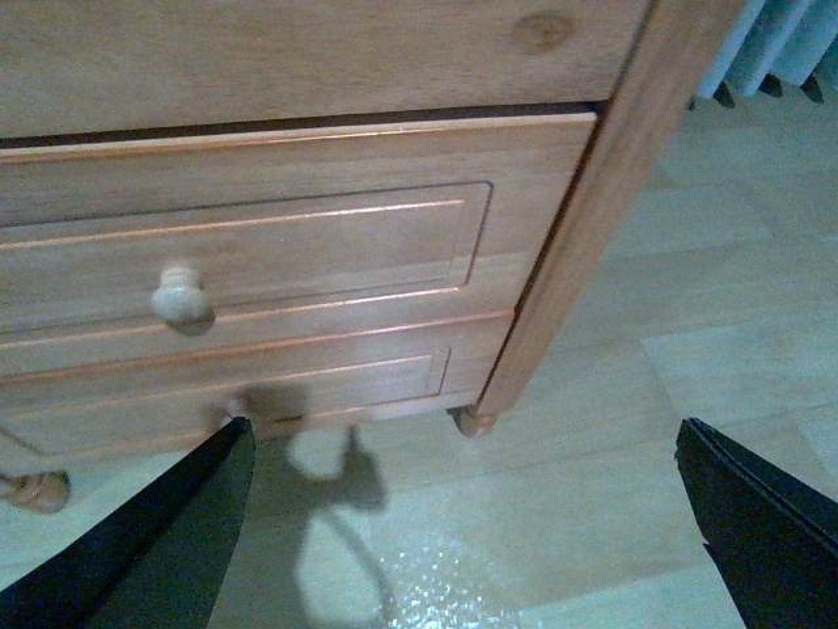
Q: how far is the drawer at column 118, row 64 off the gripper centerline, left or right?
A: 9.8 cm left
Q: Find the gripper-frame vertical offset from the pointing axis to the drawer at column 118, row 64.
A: 5.9 cm up
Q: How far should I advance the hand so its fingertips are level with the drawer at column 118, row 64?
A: 9.6 cm
